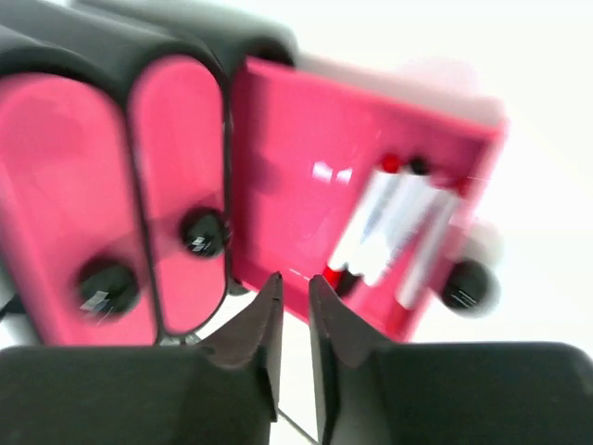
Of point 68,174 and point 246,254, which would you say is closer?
point 68,174

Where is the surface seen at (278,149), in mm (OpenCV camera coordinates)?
(-18, -55, 262)

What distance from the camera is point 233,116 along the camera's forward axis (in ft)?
0.702

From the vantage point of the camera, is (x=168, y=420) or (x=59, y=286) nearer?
(x=168, y=420)

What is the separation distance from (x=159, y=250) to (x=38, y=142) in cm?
8.8

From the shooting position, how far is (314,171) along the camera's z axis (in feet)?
0.832

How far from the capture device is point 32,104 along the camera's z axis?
0.131 metres

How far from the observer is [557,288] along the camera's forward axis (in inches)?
7.74

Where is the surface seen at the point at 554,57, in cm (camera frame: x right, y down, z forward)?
(11.0, -7.5, 15.8)

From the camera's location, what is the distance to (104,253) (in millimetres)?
180

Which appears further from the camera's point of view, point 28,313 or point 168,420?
point 28,313

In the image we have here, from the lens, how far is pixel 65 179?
5.96 inches

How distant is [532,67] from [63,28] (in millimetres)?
228

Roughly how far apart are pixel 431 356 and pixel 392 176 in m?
0.189

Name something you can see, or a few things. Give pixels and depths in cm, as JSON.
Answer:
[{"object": "pens", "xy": [399, 222], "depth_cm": 23.6}]

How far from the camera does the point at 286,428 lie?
1.488 feet

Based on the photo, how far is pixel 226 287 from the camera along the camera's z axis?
285 mm

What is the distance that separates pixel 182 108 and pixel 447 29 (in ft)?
0.453
